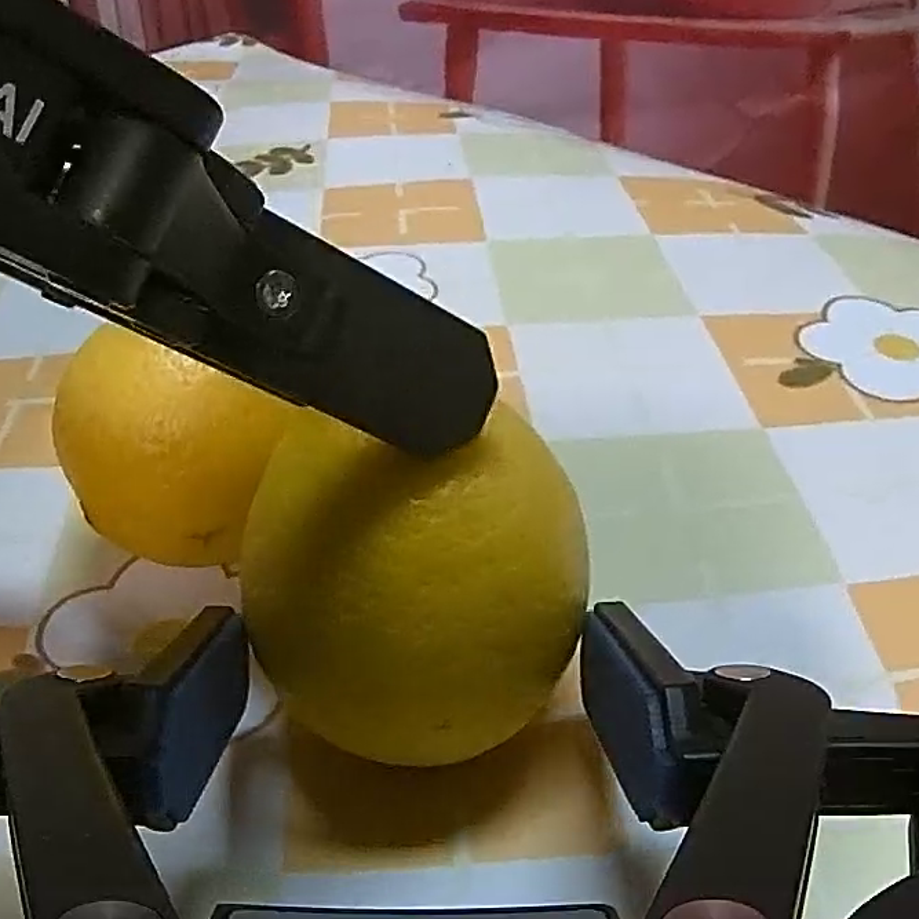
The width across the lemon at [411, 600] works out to 4.5cm.
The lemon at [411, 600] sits 12.1cm from the camera.
